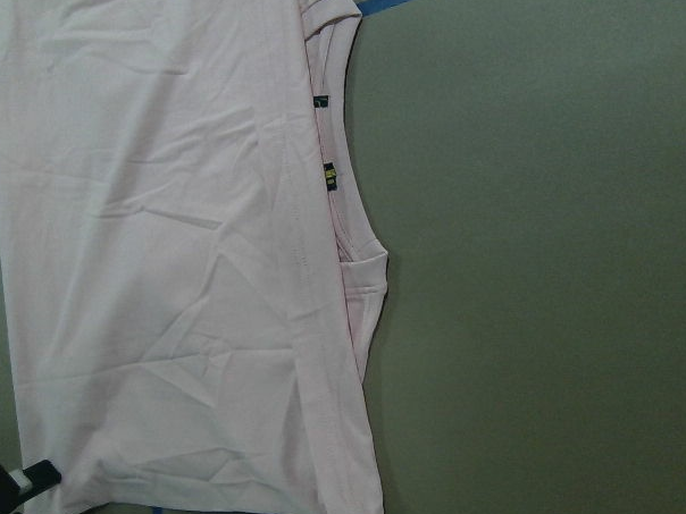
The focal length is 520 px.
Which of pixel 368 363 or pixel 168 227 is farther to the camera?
pixel 168 227

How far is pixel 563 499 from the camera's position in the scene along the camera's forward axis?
0.280m

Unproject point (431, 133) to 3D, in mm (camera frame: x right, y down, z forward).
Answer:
(52, -74, 312)

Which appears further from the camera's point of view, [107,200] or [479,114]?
[107,200]

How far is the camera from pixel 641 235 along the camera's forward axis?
0.881ft

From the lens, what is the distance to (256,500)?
13.86 inches

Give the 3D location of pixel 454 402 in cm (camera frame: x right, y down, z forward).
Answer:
(6.5, 8.4, 30.4)

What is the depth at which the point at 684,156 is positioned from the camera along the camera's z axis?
10.30 inches

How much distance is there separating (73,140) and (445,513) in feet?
1.265

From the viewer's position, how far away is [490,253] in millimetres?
298

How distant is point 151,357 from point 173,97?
192 mm

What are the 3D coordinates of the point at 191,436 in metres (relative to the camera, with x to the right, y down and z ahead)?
(-0.107, 0.127, 0.373)

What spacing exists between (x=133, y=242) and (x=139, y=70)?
12.9cm

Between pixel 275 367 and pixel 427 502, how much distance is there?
0.409 feet

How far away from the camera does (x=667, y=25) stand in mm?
265

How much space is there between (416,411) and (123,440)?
0.229m

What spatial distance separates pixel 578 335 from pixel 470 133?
0.416 feet

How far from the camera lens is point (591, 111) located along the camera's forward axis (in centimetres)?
27.9

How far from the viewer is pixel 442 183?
309mm

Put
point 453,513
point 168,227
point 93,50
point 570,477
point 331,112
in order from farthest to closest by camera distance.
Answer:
point 93,50 > point 168,227 > point 331,112 > point 453,513 > point 570,477

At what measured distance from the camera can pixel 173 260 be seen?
382 millimetres

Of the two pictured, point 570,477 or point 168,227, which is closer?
point 570,477

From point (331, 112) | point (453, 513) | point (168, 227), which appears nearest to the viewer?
point (453, 513)
